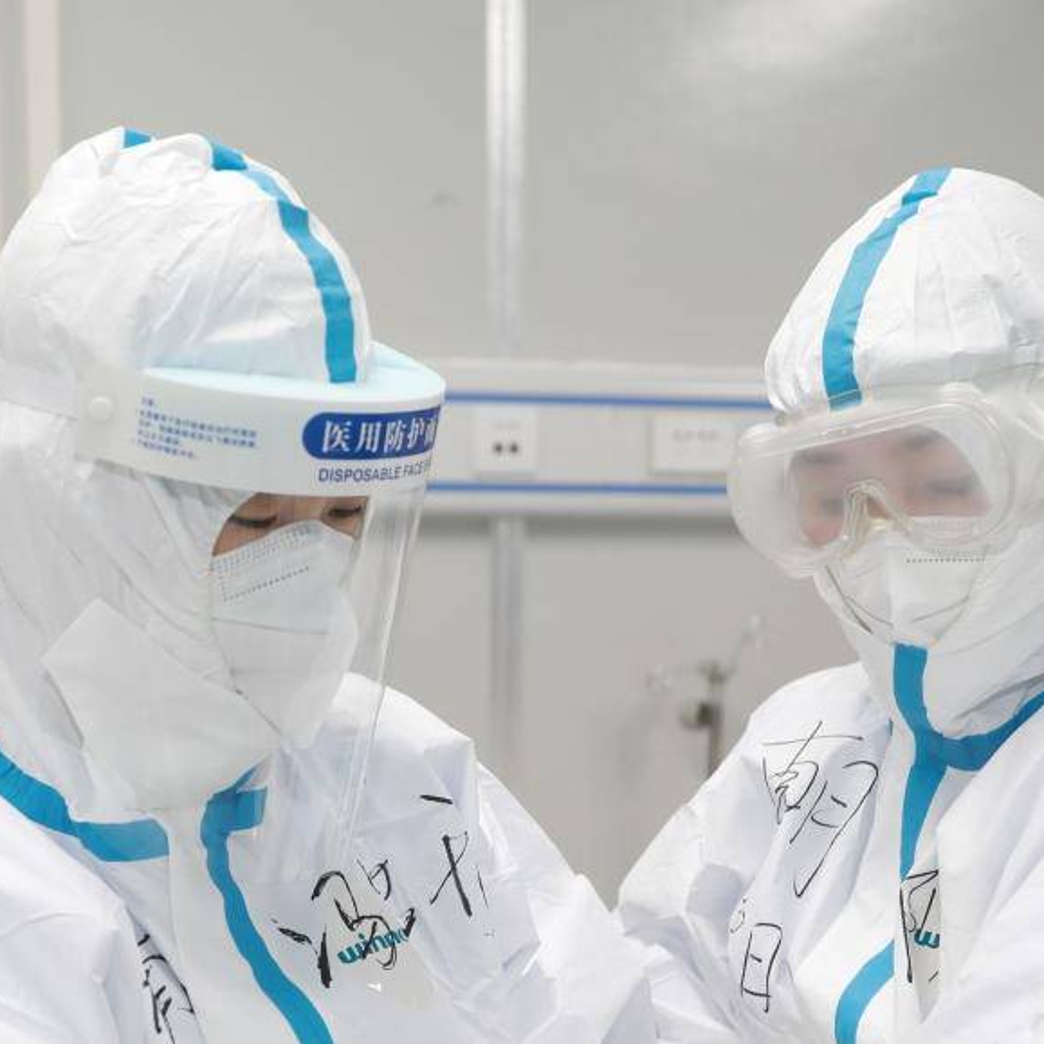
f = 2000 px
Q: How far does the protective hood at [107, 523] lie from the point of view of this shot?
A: around 87.7 centimetres
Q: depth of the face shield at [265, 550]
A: around 90.6 centimetres
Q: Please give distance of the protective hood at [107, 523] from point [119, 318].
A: around 9.0 centimetres
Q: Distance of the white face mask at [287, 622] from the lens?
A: around 91.4 centimetres
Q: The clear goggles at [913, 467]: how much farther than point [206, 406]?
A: around 16.5 centimetres
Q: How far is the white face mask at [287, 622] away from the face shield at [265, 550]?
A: around 3.5 centimetres
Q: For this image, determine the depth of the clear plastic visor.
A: around 92.3 centimetres
